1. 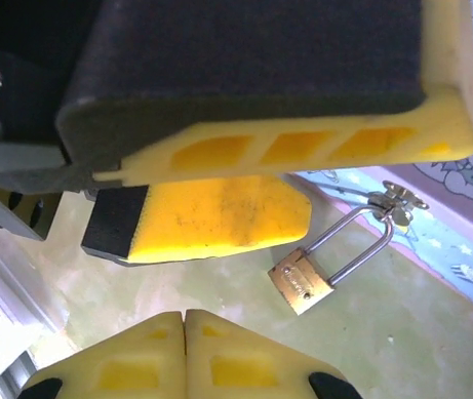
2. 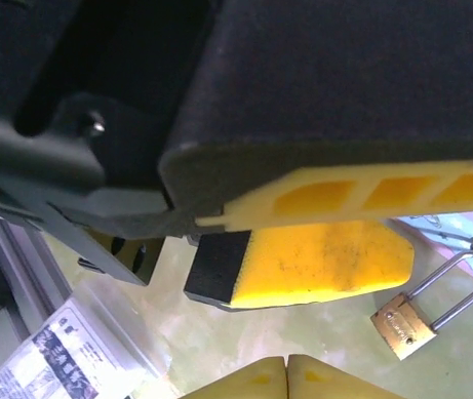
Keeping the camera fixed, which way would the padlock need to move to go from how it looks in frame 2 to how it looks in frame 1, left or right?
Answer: Left.
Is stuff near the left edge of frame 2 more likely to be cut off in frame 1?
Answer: Yes.
